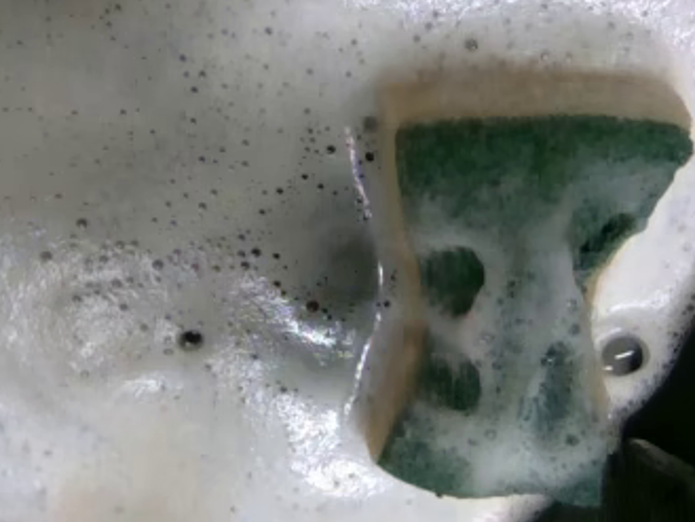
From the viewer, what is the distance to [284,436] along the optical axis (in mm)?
175

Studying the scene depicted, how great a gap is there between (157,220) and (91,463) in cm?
7.3

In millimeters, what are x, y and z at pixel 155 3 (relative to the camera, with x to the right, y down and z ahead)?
(-36, -49, 124)

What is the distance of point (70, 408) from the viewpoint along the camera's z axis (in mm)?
166

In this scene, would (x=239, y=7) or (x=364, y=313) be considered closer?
(x=239, y=7)

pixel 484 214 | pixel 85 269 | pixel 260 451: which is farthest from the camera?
pixel 260 451

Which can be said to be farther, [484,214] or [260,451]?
[260,451]

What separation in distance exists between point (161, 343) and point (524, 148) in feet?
0.303

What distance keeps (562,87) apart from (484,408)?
0.064 m

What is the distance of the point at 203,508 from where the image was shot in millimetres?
185

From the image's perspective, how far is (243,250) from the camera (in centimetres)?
15.0

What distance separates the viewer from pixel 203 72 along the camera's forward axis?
0.429 feet

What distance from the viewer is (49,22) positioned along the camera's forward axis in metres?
0.123

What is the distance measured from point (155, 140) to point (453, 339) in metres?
0.070

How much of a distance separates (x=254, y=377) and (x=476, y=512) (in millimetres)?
74

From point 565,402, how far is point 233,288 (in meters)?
0.072

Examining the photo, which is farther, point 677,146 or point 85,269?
point 85,269

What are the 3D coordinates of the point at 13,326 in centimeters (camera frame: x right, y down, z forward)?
(-7.8, 1.5, 15.3)

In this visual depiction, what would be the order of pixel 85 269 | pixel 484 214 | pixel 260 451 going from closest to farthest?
pixel 484 214 < pixel 85 269 < pixel 260 451

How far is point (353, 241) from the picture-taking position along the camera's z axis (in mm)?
150

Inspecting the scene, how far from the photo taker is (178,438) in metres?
0.173

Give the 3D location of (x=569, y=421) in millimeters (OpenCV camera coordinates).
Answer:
(40, 29, 133)

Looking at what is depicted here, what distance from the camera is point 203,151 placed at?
5.44 inches
